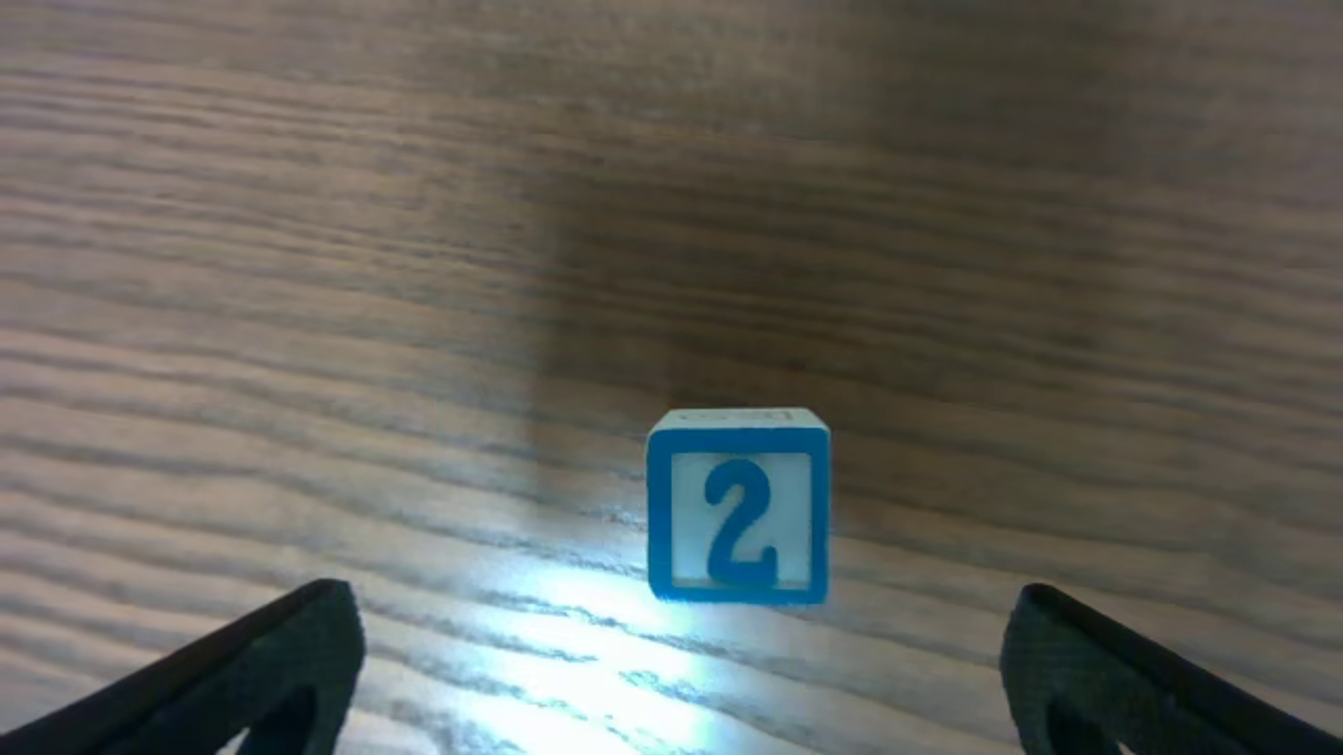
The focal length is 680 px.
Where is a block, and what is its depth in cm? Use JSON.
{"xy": [739, 460], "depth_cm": 10.7}
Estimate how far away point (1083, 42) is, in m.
0.131
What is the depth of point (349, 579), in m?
0.148
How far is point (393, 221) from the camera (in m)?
0.145
